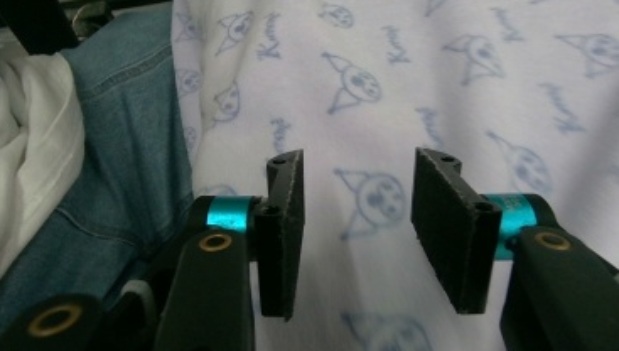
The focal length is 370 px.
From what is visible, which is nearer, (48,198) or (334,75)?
(334,75)

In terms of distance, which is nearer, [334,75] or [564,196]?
[564,196]

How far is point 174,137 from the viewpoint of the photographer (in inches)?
12.48

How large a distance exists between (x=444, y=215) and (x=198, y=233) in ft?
0.18

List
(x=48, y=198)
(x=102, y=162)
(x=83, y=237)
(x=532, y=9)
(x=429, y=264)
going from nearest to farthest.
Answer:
(x=429, y=264)
(x=532, y=9)
(x=48, y=198)
(x=83, y=237)
(x=102, y=162)

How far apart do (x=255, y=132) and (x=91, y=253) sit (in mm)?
190

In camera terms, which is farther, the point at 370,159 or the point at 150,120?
the point at 150,120

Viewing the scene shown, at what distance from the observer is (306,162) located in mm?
142

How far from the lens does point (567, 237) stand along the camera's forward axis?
68mm

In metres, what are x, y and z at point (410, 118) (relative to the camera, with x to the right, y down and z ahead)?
(0.042, -0.023, 0.148)

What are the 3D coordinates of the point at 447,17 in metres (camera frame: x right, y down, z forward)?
(0.069, -0.079, 0.179)

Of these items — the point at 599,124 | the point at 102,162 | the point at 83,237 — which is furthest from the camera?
the point at 102,162

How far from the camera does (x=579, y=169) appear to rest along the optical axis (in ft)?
0.42

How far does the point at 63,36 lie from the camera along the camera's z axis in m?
0.39

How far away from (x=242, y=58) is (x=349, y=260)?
0.11m

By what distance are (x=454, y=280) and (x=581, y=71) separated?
0.13 m

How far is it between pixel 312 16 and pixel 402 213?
0.385ft

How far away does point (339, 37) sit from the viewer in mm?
178

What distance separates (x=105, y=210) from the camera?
0.944 feet

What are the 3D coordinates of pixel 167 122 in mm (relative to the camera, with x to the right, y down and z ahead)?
(-118, -45, 309)

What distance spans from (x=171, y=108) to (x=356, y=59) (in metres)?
0.20

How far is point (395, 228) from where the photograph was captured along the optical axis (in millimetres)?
125

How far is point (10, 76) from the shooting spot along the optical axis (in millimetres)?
288
